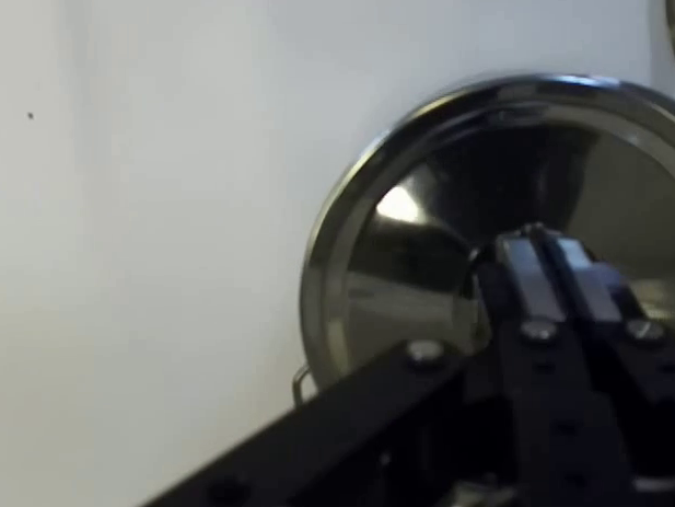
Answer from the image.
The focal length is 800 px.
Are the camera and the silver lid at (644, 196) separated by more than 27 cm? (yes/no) no
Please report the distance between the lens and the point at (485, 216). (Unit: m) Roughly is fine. 0.20 m
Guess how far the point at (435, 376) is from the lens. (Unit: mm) 116 mm
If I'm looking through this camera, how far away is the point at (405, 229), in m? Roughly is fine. 0.21 m
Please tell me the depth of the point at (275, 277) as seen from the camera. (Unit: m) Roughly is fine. 0.24 m
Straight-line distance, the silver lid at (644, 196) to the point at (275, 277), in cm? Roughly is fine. 11 cm
